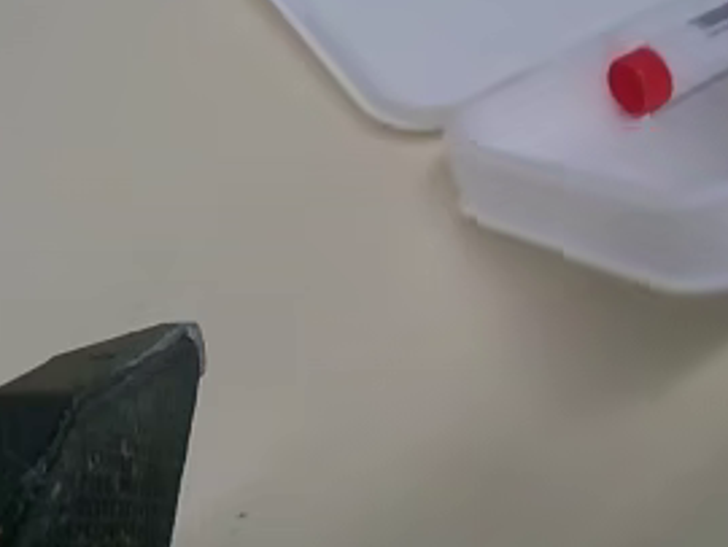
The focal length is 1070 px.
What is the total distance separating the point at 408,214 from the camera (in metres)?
0.223

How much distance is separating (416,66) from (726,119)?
2.73 inches

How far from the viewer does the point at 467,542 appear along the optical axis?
0.182 metres

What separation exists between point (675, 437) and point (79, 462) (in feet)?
0.454

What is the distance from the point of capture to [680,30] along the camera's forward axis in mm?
230

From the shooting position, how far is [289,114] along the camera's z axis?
0.797ft

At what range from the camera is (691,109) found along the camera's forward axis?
219 mm

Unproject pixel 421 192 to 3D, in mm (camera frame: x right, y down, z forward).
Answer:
(13, -17, 226)

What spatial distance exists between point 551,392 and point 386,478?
0.035m

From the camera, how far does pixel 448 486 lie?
19.0 centimetres

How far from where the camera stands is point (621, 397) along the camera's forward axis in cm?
19.6

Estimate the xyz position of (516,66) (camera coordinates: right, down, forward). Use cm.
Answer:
(3.4, -4.6, 23.5)

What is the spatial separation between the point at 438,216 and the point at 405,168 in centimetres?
1.5

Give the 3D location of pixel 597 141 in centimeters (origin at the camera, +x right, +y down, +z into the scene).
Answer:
(4.9, -2.8, 21.8)

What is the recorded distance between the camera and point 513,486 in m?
0.189

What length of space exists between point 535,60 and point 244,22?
7.4cm

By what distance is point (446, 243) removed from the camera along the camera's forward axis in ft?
0.717
